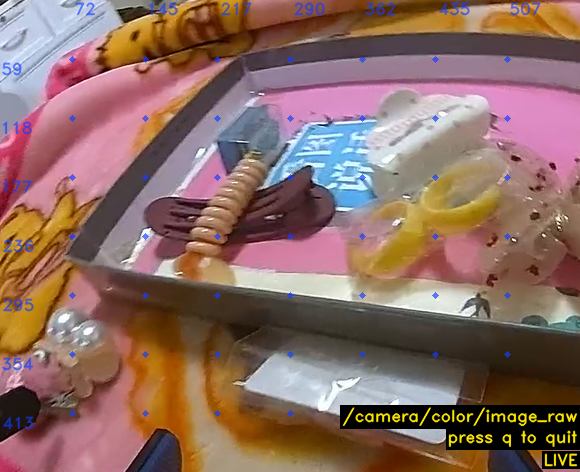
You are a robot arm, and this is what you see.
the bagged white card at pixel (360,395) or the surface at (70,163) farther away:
surface at (70,163)
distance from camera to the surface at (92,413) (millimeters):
192
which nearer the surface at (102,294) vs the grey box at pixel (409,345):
grey box at pixel (409,345)
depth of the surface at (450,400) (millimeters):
122
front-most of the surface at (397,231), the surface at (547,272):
surface at (547,272)
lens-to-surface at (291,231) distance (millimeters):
223
